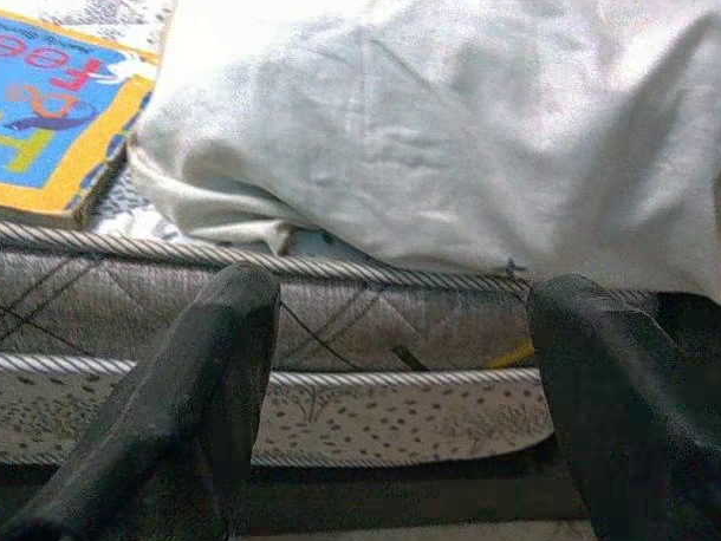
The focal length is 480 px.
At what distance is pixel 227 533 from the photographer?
2.90 inches

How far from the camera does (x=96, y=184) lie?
26.3cm

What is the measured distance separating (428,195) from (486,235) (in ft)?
0.120

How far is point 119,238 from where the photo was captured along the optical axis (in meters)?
0.242

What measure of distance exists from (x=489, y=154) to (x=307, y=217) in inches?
3.76

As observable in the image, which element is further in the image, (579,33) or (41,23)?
(41,23)

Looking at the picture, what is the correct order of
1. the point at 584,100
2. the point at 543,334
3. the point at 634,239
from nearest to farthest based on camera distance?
the point at 543,334
the point at 584,100
the point at 634,239

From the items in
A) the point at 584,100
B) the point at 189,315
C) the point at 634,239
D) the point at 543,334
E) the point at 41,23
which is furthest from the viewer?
the point at 41,23

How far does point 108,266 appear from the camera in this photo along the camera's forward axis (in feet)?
0.792

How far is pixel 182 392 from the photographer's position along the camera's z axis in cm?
6.0

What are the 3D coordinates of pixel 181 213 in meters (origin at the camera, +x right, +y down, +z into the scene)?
(-0.092, -0.030, 0.250)

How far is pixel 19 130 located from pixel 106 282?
113mm

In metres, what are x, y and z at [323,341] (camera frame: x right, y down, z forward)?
(-0.021, 0.040, 0.274)

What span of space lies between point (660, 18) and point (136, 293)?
0.281 metres

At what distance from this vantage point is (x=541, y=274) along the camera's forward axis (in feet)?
0.845

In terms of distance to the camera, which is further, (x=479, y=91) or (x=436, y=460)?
(x=436, y=460)

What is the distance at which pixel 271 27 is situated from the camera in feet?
0.723

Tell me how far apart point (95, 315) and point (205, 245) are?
6.5cm

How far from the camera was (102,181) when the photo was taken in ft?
0.881

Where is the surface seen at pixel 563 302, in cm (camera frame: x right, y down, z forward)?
(3.7, 0.6, 8.8)

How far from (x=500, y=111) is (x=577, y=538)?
0.624m

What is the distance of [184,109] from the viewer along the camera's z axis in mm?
234

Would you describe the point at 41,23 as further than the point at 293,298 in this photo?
Yes
